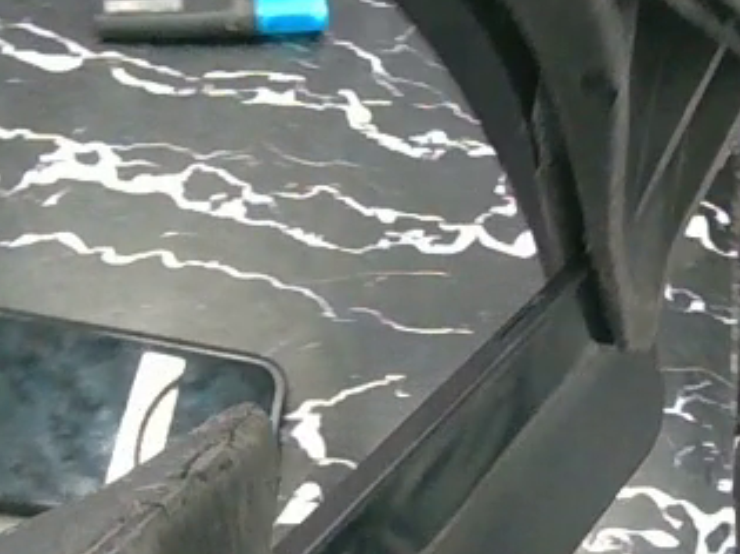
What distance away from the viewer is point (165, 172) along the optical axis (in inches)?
18.42

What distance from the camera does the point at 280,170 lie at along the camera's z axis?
478 mm

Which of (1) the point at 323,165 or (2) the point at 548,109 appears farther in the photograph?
(1) the point at 323,165

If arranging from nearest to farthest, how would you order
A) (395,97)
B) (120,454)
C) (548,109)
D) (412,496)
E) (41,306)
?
(412,496) → (548,109) → (120,454) → (41,306) → (395,97)

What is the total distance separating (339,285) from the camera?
0.46 m

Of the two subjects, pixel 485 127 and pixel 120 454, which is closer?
pixel 485 127

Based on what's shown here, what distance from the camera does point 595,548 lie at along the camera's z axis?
415 millimetres

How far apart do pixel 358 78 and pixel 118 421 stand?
0.21 m

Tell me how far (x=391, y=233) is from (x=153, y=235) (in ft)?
0.34

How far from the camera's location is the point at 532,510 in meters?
0.23

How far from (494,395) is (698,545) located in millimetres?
254

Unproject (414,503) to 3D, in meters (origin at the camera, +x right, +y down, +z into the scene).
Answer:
(0.009, 0.045, 0.200)

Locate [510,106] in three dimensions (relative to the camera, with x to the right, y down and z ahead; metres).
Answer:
(0.032, -0.037, 0.223)

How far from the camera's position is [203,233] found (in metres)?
0.46

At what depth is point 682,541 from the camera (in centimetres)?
42.2

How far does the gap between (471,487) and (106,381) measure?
228 millimetres

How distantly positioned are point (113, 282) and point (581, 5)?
0.968 ft

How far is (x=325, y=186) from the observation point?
478mm

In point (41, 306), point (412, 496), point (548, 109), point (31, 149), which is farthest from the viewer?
point (31, 149)

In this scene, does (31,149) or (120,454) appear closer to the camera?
(120,454)

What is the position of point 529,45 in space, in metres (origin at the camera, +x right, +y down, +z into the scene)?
(0.034, -0.049, 0.215)

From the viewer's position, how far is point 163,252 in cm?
45.0

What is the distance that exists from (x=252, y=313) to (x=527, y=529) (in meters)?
0.23
